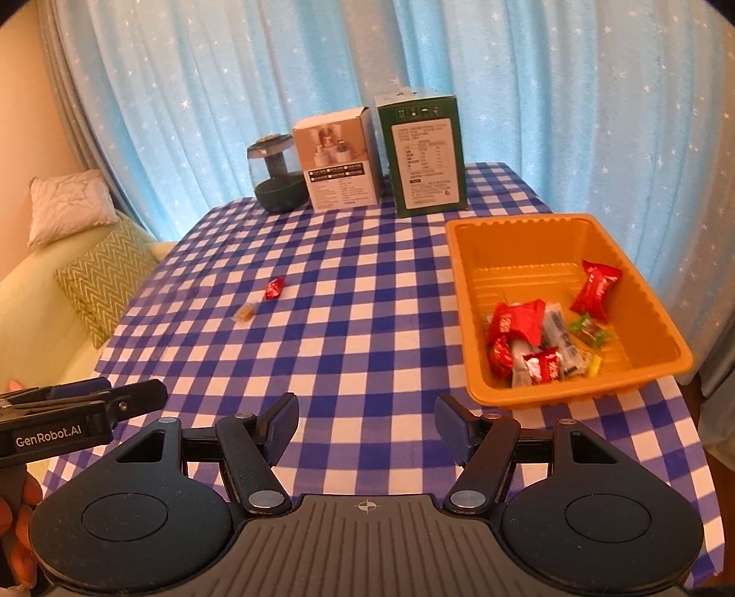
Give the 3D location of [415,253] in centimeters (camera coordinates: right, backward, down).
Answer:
(7.0, -48.8, -9.3)

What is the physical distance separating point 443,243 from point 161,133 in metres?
1.181

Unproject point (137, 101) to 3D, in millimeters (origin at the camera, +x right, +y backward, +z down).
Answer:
(-866, -887, -817)

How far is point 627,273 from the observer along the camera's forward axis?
292 millimetres

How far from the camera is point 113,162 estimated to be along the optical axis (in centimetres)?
108.2

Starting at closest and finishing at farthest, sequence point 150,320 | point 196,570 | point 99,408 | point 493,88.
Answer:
point 196,570 < point 99,408 < point 150,320 < point 493,88

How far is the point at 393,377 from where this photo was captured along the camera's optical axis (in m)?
0.342

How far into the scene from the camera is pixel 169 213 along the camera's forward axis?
1.266m

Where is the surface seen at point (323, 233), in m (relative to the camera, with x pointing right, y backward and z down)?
(-0.076, -0.594, -0.149)

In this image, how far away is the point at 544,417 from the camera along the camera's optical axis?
0.269 metres

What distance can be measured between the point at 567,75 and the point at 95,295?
1.619 metres

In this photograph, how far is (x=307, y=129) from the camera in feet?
1.829

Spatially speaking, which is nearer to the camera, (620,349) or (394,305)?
(620,349)

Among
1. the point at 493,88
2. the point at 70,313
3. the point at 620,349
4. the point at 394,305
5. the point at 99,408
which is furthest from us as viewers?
the point at 70,313

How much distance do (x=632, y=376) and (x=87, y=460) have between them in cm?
60.5

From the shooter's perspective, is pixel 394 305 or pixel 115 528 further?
pixel 394 305

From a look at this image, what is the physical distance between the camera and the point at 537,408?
27.7cm

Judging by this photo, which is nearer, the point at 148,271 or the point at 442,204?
the point at 442,204

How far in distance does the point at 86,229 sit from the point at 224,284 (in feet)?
3.607

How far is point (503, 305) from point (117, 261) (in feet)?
4.423

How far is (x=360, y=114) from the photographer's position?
53.9 cm

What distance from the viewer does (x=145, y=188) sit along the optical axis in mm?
1201

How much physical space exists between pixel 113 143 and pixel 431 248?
1.425 m
